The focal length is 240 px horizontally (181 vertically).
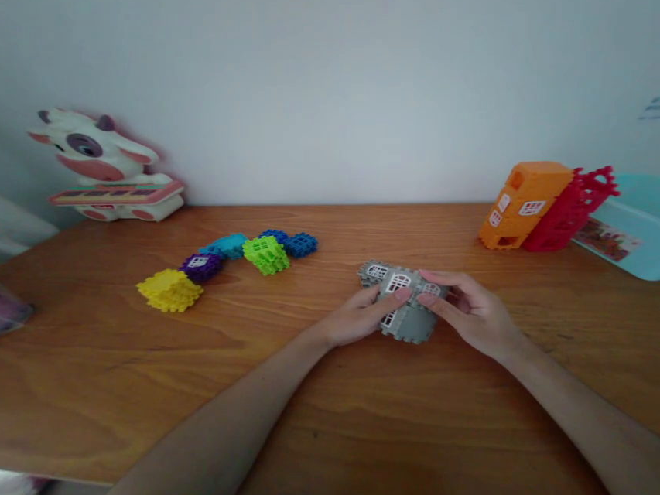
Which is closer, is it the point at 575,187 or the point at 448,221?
the point at 575,187

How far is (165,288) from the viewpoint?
361 mm

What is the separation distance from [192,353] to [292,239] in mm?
268

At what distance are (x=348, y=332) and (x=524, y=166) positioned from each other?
14.81 inches

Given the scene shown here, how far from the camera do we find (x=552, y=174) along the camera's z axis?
0.295m

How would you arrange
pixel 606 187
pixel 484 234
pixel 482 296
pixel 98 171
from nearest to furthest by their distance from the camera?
pixel 482 296
pixel 606 187
pixel 484 234
pixel 98 171

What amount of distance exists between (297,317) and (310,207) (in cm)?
36.7

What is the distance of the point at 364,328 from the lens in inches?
10.86

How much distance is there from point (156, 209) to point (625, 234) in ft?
3.030

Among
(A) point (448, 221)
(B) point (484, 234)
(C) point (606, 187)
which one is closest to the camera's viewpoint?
(C) point (606, 187)

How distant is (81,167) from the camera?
0.550 meters

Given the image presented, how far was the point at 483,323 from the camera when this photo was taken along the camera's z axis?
0.243 m

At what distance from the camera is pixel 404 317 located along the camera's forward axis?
0.860ft

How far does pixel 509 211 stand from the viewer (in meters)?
0.355

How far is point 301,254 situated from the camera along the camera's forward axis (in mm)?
466

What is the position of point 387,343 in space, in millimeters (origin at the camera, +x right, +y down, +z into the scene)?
(74, 160, 312)

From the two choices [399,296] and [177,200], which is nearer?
[399,296]

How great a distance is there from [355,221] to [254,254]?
26.0 cm

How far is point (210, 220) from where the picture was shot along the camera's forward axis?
624 millimetres

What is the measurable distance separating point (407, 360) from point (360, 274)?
0.162m

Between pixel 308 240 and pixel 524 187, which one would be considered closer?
pixel 524 187

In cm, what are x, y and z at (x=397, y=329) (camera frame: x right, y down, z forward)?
(7.3, 11.5, 26.2)

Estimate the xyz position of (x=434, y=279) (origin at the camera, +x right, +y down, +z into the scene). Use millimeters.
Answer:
(114, 45, 260)
